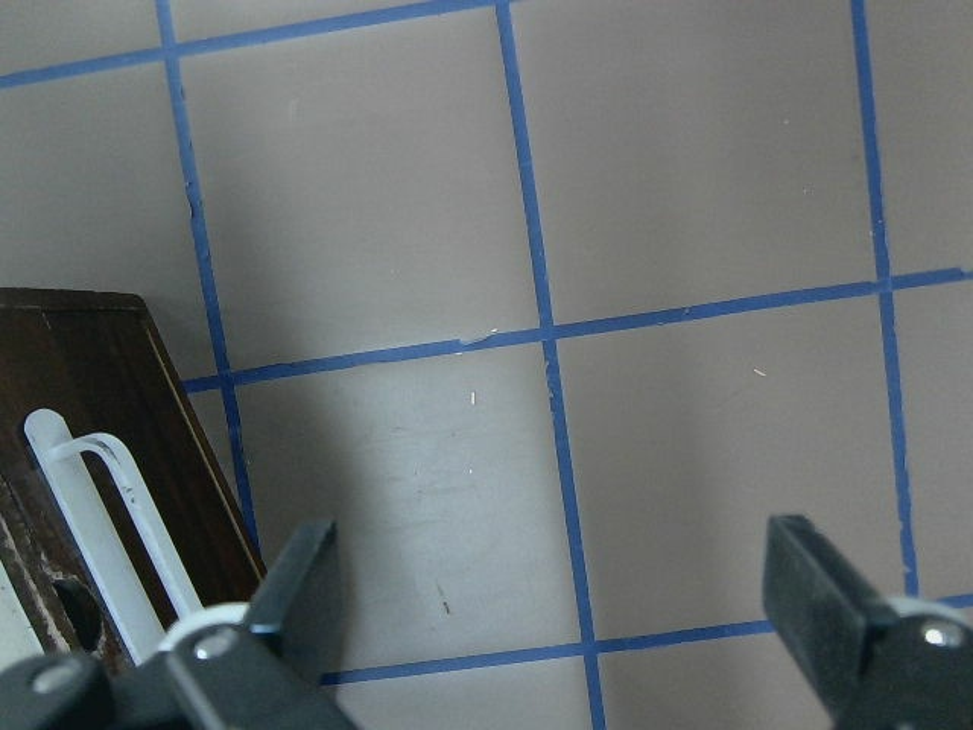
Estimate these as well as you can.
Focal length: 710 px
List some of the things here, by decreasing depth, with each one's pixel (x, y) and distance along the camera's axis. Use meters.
1. brown wooden box: [101, 361], 0.431 m
2. white plastic handle: [58, 453], 0.351 m

